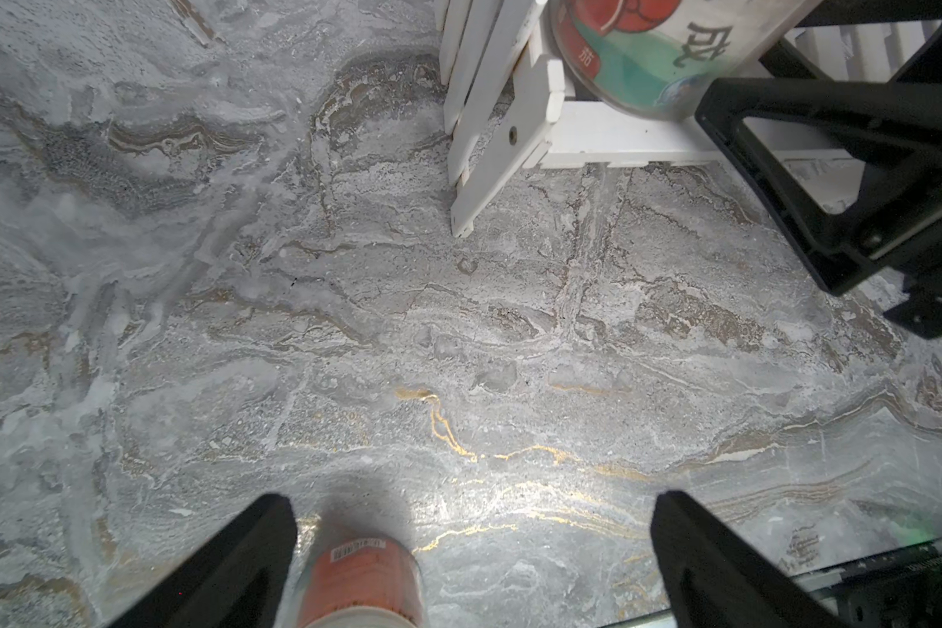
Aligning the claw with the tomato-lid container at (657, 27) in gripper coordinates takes 6.1 centimetres right and 10.3 centimetres up.
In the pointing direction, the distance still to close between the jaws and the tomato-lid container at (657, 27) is 9.2 centimetres.
